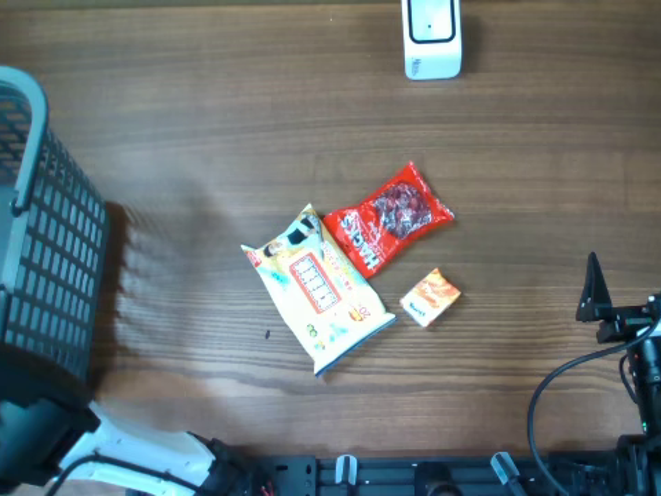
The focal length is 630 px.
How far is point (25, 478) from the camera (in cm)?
47.7
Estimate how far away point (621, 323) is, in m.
0.675
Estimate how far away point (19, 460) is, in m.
0.467
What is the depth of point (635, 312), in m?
0.680
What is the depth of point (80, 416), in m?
0.493
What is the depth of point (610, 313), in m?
0.688
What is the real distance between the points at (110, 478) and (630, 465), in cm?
50.9
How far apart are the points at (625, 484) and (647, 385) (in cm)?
13.0
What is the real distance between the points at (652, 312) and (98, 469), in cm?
56.2
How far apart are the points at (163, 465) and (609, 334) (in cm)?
48.1
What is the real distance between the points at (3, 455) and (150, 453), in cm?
14.6
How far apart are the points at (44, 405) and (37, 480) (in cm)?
6.6
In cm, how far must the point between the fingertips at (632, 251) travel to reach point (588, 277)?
6.2
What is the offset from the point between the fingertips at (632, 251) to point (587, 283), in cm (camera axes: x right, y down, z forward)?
-5.5, 3.7, -0.5
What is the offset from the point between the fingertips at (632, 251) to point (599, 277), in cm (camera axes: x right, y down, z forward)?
-5.0, 2.9, -3.5
